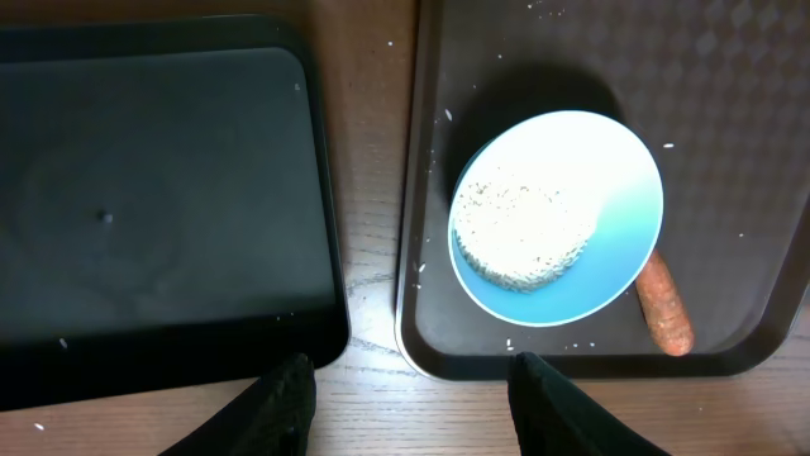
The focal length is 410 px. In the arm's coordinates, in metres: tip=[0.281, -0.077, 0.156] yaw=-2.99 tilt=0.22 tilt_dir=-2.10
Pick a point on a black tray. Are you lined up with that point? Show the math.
Black tray: pixel (172, 278)
Where the gripper would land: (370, 206)
Offset right in the picture ≈ -0.122 m
Offset up in the picture ≈ -0.041 m
Picture right, in the arm's axes = (cos(yaw), sin(yaw)) = (cos(-2.99), sin(-2.99)) = (-0.989, -0.151)
Picture up, in the arm's axes = (-sin(yaw), cos(yaw)) = (0.151, -0.989)
Move = offset right × picture right + offset up × picture up = -0.122 × (-0.989, -0.151) + (-0.041) × (0.151, -0.989) = (0.114, 0.059) m
New position = tip + move = (0.281, -0.077) + (0.114, 0.059) = (0.395, -0.018) m
Distance to move = √(0.114² + 0.059²) = 0.128 m
Lined up (within 0.02 m)? 0.128 ≥ 0.02, so no
